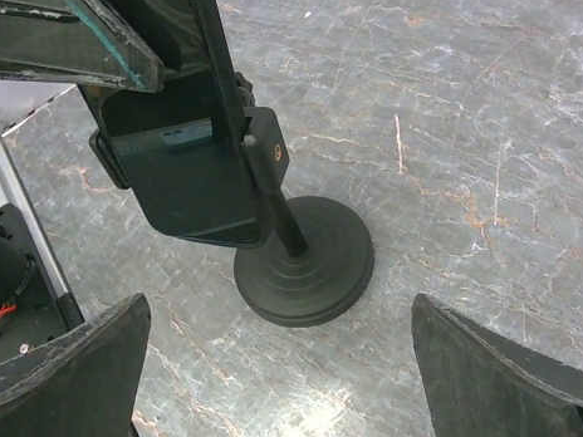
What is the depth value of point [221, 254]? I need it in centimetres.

About 42.1 centimetres from the camera.

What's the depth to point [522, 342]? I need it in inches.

About 12.6 inches from the camera.

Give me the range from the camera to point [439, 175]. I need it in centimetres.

41.0 centimetres from the camera.

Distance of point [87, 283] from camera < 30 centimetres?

nope

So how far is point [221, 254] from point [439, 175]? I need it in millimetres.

Around 194 millimetres.

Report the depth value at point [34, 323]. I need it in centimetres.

41.6 centimetres, roughly.

